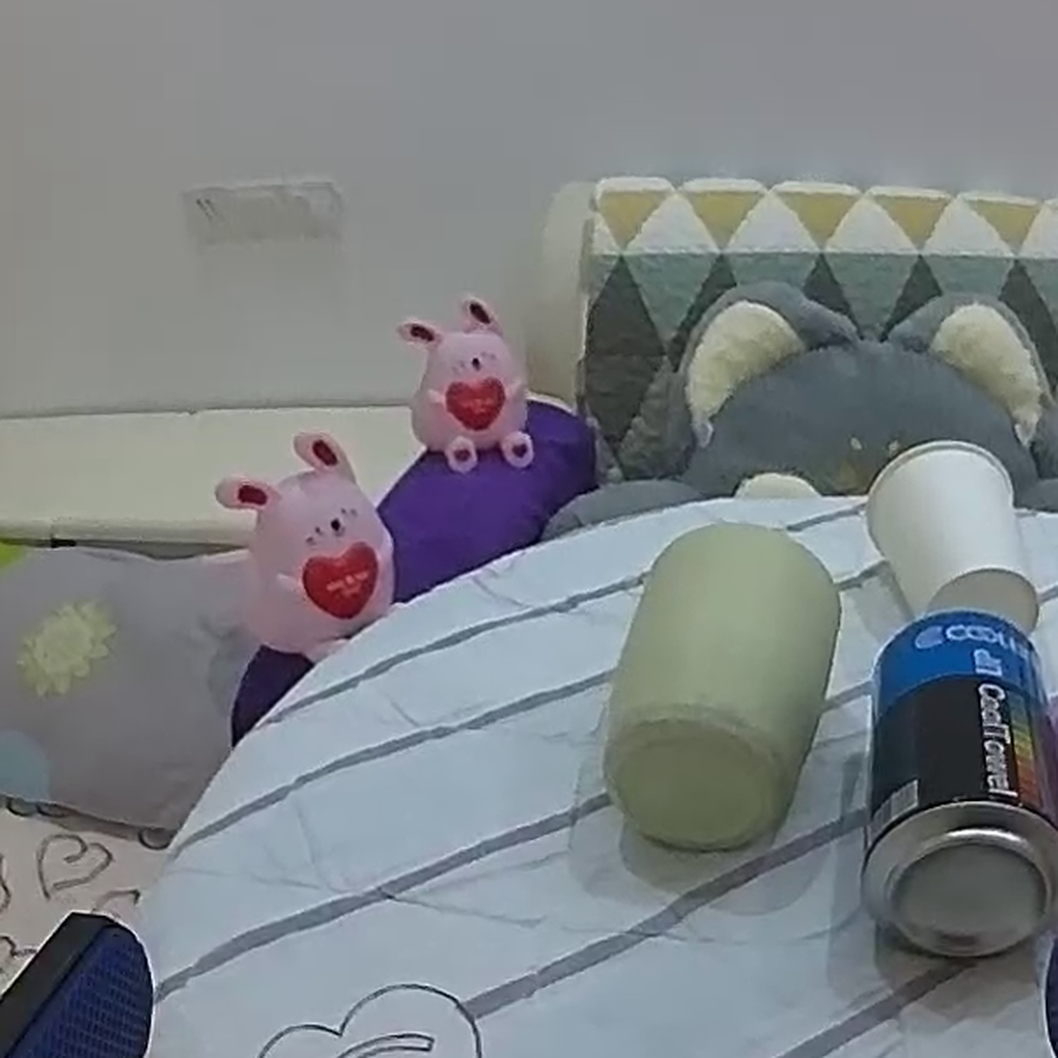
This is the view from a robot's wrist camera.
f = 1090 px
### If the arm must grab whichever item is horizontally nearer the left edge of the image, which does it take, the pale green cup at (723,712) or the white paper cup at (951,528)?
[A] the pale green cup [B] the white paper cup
[A]

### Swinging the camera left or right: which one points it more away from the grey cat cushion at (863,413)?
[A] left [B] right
[A]

